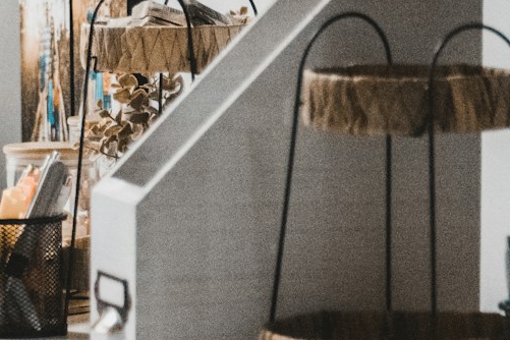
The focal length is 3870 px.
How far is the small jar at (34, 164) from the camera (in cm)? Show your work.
Edges: (6, 179), (96, 179)
Actual size ~ 8.1 cm
Apparent size = 96 - 6 = 90 px
Depth = focal length * actual size / apparent size = 3870 * 8.1 / 90 = 348.3 cm
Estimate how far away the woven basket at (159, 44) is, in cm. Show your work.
Edges: (93, 27), (245, 30)
Actual size ~ 12.2 cm
Apparent size = sqrt((245 - 93)**2 + (30 - 27)**2) = 152 px
Depth = focal length * actual size / apparent size = 3870 * 12.2 / 152 = 310.6 cm
